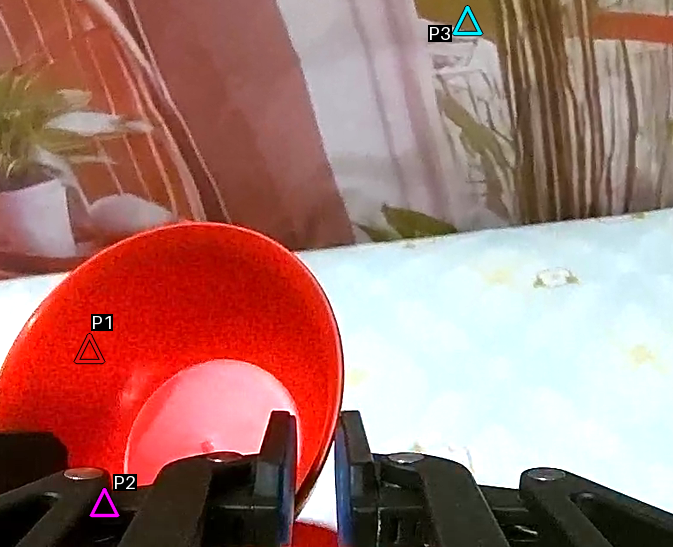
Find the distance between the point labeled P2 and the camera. approx. 8 cm
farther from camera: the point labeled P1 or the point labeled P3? the point labeled P3
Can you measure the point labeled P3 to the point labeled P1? approx. 32 cm
